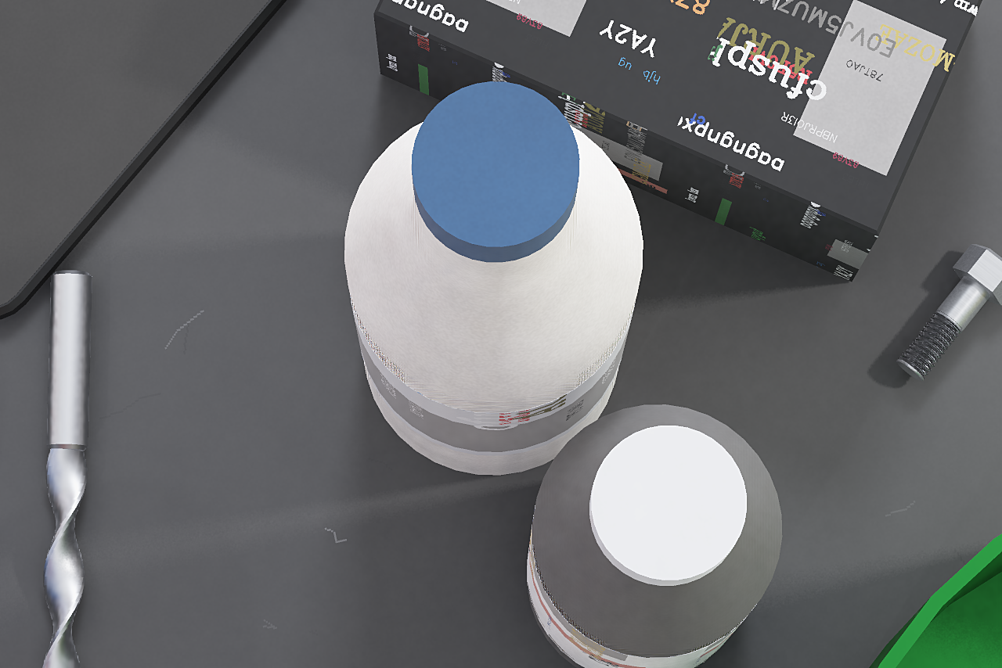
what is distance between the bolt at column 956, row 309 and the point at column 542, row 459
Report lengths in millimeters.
My estimate is 103 mm.
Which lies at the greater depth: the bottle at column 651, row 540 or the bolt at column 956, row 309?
The bolt sits farther back.
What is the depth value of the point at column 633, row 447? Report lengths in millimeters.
About 779 mm.
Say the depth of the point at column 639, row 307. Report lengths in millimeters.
Looks like 949 mm.
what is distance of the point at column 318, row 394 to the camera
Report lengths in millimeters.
Approximately 946 mm.
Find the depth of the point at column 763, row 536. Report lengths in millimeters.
Close to 815 mm.
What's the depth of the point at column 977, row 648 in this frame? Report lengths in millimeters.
Somewhere near 934 mm.
